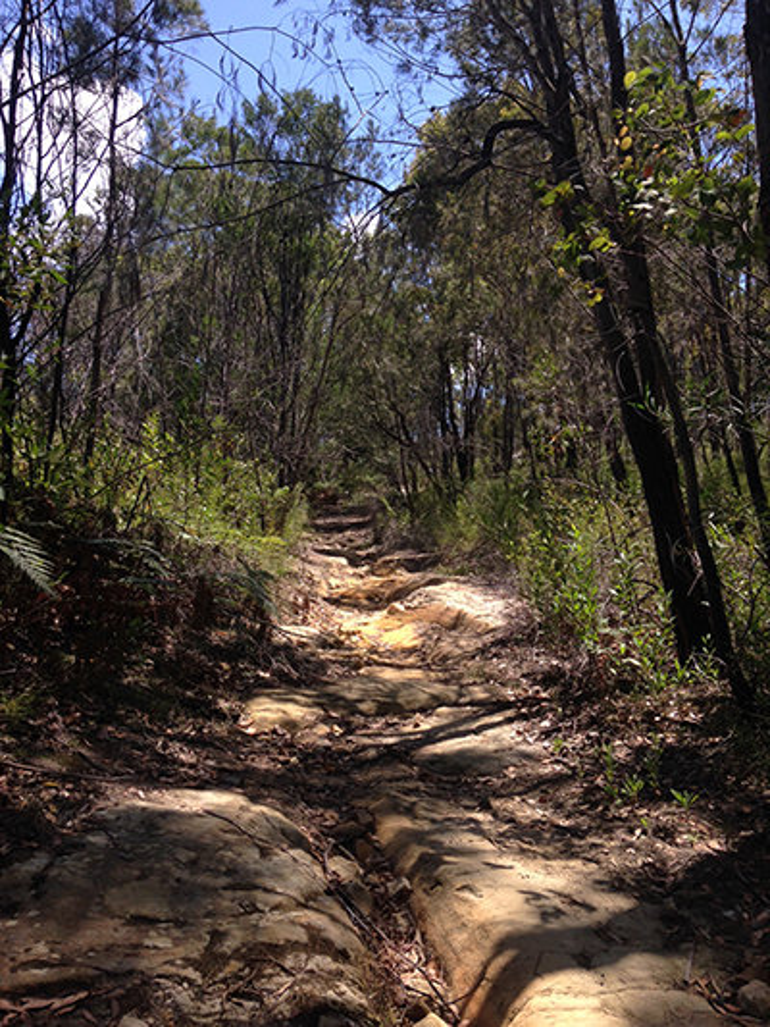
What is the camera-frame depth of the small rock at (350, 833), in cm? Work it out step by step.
Edges: (330, 837), (365, 826)
True size across the line of sight ≈ 17.1 cm
Apparent size = √((365 − 330)² + (837 − 826)²) = 37 px
Focal length ≈ 730 px
Distance = focal length × true size ÷ apparent size = 730 × 17.1 ÷ 37 = 337.4 cm
